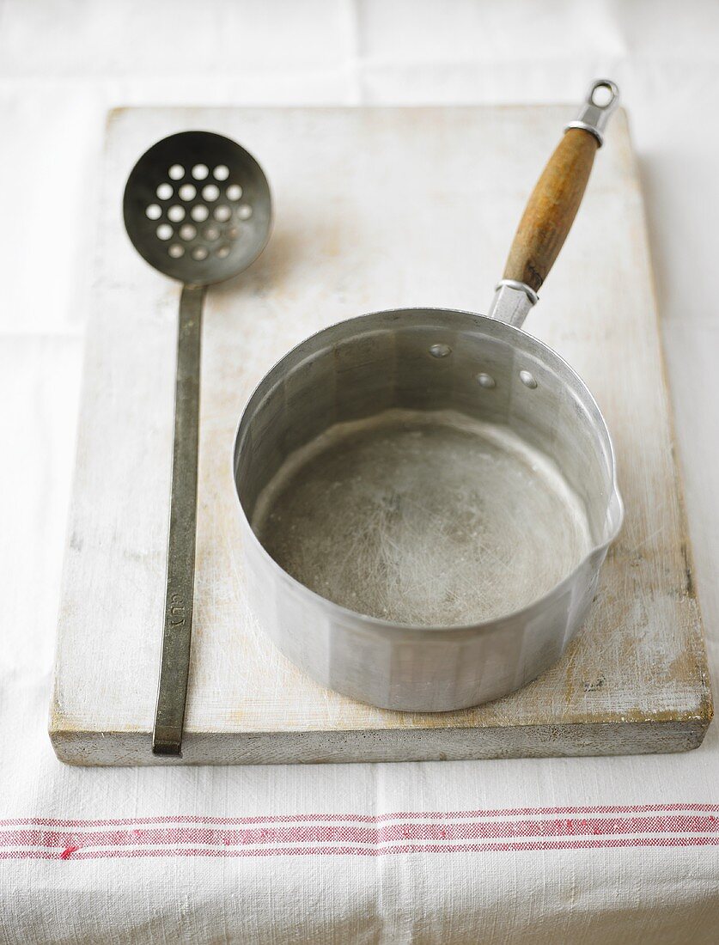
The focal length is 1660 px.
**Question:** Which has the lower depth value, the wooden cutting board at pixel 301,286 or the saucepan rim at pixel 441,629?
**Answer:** saucepan rim

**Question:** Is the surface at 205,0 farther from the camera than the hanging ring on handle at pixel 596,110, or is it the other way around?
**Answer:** surface at 205,0

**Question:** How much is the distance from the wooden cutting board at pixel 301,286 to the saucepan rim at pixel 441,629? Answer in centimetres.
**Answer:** 26.7

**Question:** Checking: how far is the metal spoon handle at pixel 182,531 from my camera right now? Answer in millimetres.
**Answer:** 800

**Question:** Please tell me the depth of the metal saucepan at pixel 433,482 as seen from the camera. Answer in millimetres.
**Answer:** 843

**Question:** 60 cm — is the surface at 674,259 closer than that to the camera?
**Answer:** no

